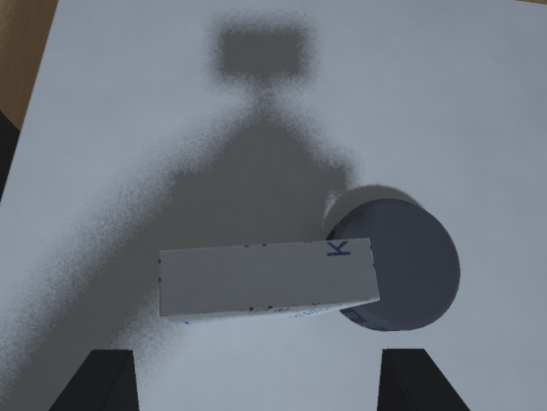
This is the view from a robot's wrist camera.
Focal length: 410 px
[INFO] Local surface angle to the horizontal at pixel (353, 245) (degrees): 1
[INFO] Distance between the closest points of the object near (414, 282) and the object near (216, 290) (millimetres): 9
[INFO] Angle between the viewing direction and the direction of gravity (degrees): 20
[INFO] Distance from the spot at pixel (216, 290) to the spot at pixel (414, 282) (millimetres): 150
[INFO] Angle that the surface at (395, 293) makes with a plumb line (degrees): 90
